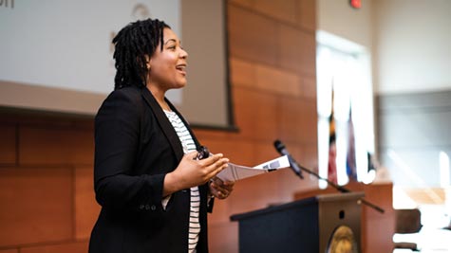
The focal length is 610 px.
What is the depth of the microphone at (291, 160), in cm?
347.1
